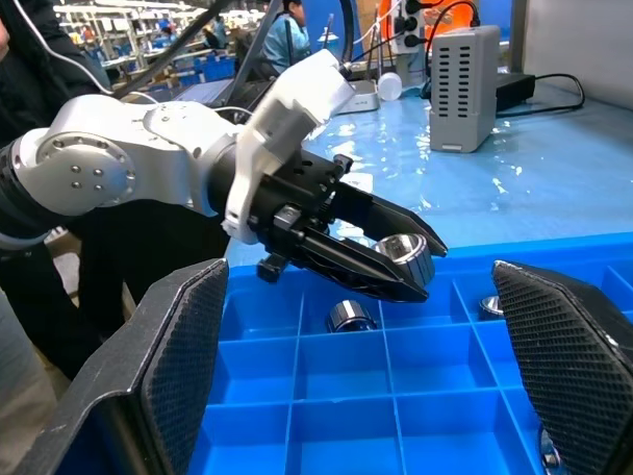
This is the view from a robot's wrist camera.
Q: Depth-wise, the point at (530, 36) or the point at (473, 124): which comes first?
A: point at (473, 124)
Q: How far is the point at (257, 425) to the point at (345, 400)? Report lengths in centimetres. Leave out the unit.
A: 5.2
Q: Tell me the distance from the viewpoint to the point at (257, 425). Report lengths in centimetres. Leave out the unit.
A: 22.8
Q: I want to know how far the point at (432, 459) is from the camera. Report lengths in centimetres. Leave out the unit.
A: 21.3
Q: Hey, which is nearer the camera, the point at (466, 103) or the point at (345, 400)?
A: point at (345, 400)
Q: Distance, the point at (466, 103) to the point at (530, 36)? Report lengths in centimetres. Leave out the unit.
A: 58.2
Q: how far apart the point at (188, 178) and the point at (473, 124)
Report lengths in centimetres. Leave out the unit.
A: 50.3
